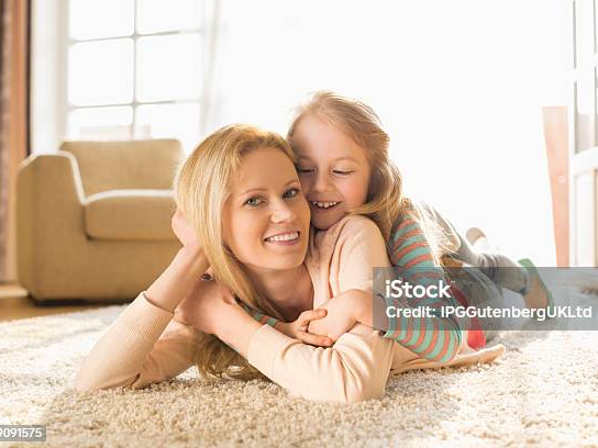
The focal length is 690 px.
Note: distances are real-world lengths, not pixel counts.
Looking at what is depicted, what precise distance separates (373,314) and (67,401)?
1.67 ft

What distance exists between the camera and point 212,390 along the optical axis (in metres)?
1.17

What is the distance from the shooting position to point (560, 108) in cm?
389

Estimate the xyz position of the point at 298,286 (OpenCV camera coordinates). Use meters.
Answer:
(0.00, 0.12, 1.28)

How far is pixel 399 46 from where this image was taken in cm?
372

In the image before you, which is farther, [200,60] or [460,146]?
[200,60]

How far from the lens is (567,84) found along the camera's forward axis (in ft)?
11.3

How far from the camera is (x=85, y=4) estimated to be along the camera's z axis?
187 inches

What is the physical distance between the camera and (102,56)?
15.5 feet

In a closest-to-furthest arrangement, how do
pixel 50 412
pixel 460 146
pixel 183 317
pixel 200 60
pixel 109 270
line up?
pixel 50 412, pixel 183 317, pixel 109 270, pixel 460 146, pixel 200 60

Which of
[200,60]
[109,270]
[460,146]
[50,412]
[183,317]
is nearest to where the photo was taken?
[50,412]

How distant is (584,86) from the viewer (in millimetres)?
3238

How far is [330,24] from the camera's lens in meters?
3.89

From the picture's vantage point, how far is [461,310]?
5.10 ft

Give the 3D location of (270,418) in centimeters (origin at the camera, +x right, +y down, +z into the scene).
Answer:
(-4, 28, 97)

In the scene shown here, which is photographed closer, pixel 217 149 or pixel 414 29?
pixel 217 149

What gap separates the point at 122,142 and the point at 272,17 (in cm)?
114

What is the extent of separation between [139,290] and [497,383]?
217 centimetres

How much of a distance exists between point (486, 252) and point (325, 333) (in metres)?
1.10

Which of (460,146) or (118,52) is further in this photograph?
(118,52)

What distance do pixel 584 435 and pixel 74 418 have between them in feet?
2.30

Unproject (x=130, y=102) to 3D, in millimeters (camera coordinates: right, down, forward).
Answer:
(-1135, -817, 4636)

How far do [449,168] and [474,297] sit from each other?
2.04m
